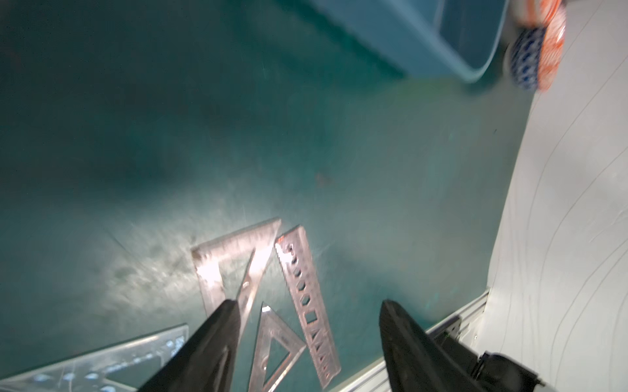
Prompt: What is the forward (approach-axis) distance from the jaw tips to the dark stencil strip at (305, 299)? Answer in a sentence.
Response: The approach-axis offset between the TCP and the dark stencil strip at (305, 299) is 0.090 metres.

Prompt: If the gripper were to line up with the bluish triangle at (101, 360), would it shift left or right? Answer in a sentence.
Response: To center on the bluish triangle at (101, 360), the arm must translate left.

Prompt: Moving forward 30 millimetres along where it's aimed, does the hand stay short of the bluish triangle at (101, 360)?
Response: no

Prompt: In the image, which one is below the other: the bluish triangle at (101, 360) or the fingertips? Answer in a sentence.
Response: The bluish triangle at (101, 360) appears below the fingertips in the image.

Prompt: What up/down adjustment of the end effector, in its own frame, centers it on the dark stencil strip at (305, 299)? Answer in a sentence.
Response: The TCP, moving up or down in the tool frame to center on the dark stencil strip at (305, 299), needs to go 0.106 metres down.

